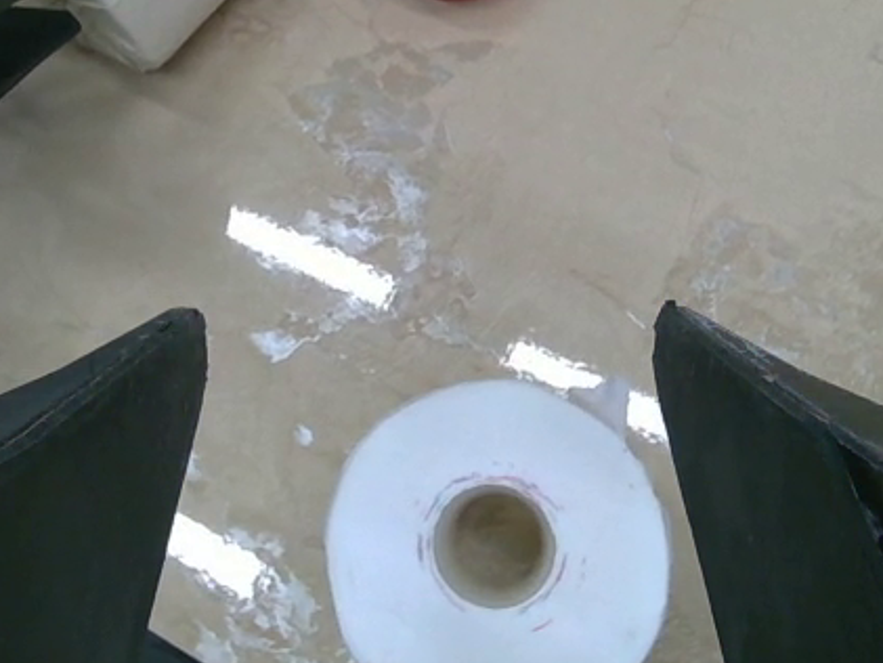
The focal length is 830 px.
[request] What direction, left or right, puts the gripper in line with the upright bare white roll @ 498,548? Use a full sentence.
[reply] Relative to the gripper, the upright bare white roll @ 498,548 is on the right.
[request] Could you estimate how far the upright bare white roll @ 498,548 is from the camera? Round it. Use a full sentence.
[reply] The distance between the lens and the upright bare white roll @ 498,548 is 27 cm.
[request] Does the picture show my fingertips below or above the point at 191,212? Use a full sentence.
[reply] In the picture, the fingertips are below the point at 191,212.
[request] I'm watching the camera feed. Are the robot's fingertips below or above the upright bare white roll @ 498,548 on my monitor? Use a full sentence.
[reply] In the picture, the robot's fingertips are above the upright bare white roll @ 498,548.
